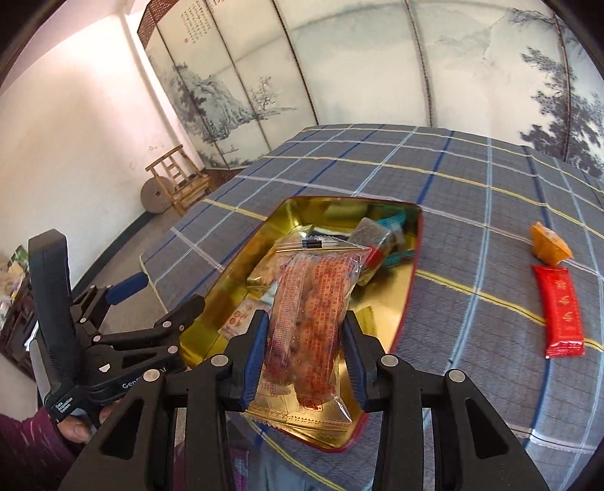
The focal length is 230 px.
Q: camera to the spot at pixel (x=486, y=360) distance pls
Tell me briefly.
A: The depth at the spot at pixel (x=486, y=360) is 13.4 cm.
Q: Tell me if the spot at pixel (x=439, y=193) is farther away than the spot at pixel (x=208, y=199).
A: No.
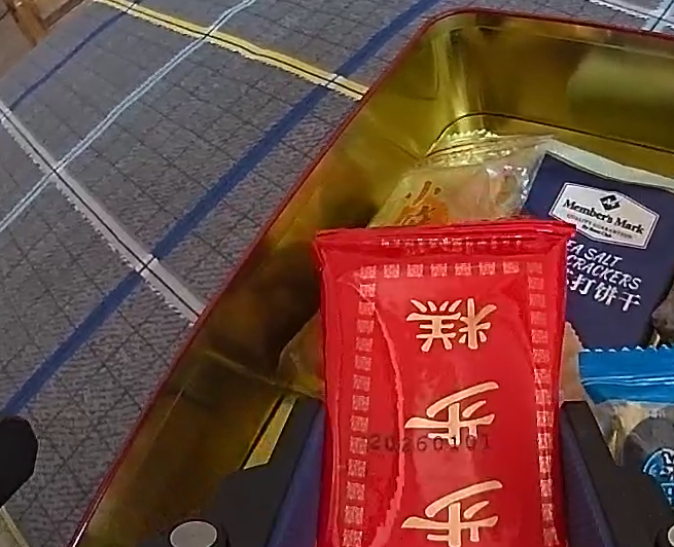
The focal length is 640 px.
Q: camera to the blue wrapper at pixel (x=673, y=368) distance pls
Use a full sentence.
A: The depth at the blue wrapper at pixel (x=673, y=368) is 12.4 cm.
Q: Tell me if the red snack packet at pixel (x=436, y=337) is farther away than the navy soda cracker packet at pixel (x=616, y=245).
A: No.
